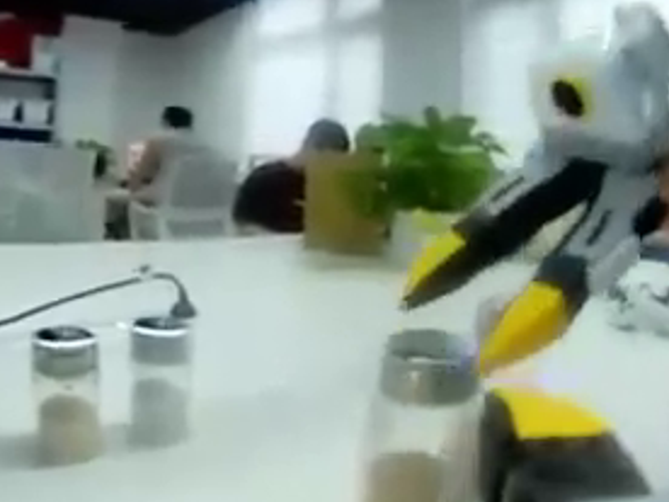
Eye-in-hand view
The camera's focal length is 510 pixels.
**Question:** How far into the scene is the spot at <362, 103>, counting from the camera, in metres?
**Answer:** Roughly 3.482 m.

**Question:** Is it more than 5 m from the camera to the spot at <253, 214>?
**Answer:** no

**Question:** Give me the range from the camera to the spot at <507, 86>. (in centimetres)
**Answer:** It's 265.5 cm away.

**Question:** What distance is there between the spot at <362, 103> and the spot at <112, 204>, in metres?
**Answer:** About 1.861 m, straight-line.

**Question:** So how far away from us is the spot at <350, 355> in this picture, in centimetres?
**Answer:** I'd say 59.4 cm.

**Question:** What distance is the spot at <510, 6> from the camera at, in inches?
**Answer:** The depth is 100.8 in.

